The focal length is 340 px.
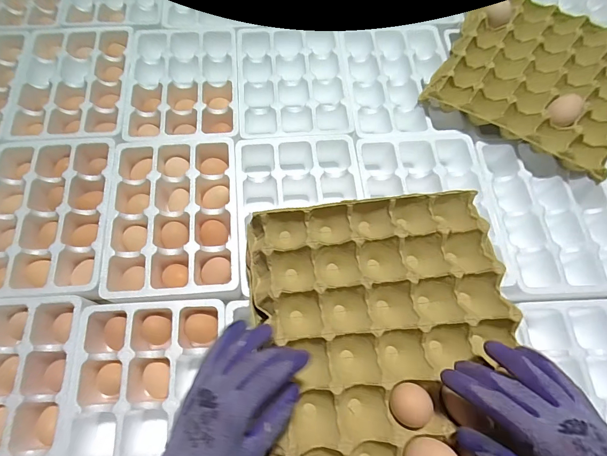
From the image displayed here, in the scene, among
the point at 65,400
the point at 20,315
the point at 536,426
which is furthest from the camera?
the point at 20,315

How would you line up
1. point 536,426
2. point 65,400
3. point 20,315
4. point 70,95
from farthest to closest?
1. point 70,95
2. point 20,315
3. point 65,400
4. point 536,426

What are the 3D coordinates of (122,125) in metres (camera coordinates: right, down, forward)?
(-0.289, -0.163, 0.512)

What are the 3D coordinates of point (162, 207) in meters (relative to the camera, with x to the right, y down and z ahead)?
(-0.222, -0.031, 0.510)

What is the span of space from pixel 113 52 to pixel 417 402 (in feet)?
2.371

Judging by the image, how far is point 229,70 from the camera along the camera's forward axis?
58.4 cm

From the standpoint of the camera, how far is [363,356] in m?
0.374

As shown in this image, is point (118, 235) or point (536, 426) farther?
point (118, 235)

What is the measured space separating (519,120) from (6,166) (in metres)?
0.773

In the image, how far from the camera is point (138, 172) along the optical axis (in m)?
0.537

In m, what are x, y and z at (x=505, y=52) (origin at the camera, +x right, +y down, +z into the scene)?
(0.329, -0.290, 0.605)

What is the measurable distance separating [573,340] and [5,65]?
0.965m

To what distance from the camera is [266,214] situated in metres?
0.394

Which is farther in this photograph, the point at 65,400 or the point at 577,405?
the point at 65,400

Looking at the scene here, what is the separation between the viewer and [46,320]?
0.416 meters

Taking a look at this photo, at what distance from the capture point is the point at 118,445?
37.0cm

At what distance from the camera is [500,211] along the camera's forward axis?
20.89 inches

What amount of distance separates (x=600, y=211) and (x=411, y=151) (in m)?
0.289

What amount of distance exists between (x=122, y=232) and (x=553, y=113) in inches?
26.35

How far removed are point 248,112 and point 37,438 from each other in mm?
531

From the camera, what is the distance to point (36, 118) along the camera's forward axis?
0.514 m

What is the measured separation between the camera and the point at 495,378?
0.311 meters

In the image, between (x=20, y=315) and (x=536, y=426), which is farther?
(x=20, y=315)
